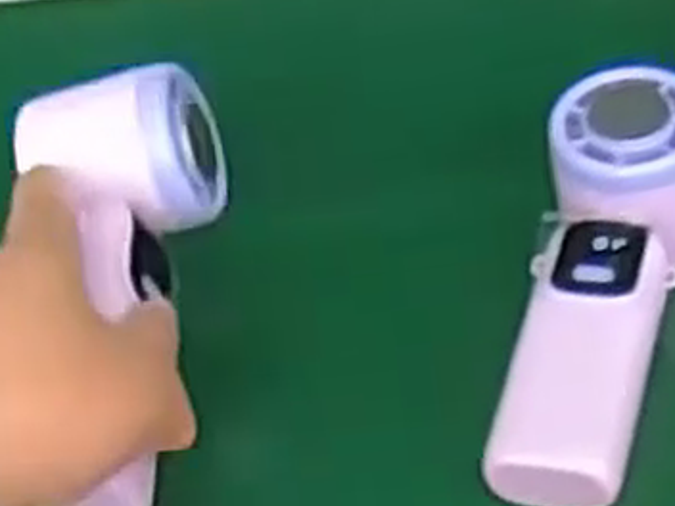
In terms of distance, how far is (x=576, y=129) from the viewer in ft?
1.710

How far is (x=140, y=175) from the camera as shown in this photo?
19.88 inches

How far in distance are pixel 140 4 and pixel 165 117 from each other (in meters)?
0.280

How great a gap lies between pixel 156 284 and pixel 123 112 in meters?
0.059

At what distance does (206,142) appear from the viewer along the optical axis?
0.535m

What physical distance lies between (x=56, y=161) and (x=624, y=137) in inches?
7.54

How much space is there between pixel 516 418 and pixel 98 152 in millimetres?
165

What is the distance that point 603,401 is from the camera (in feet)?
1.506

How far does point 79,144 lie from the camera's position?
1.669 feet

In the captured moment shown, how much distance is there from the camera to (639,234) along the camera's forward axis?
501 millimetres

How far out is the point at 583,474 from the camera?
0.445m

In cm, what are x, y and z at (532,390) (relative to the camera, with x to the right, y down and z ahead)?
(6.1, 4.3, 46.4)

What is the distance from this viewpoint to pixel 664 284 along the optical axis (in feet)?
1.615

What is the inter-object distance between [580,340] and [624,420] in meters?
0.031

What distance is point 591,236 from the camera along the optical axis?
0.502m

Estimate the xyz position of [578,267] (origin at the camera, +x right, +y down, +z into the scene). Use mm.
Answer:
(80, 5, 491)

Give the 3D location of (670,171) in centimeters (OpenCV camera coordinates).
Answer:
(11.5, -2.8, 50.9)
